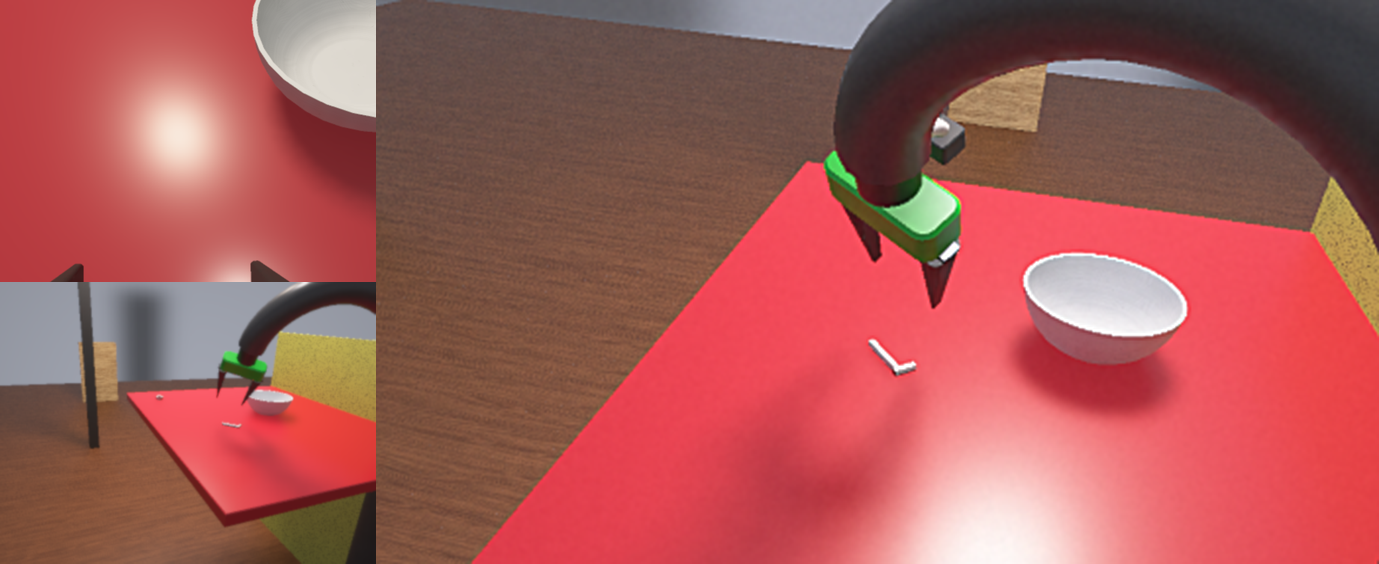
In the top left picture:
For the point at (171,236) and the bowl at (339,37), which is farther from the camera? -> The bowl at (339,37).
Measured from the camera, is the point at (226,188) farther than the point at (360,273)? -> Yes.
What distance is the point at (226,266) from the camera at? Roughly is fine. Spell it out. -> Two hundred six millimetres.
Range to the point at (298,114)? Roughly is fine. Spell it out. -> Two hundred forty-seven millimetres.
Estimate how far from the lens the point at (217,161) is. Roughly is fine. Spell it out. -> Two hundred forty-one millimetres.
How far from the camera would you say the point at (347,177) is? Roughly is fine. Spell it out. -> Two hundred nineteen millimetres.
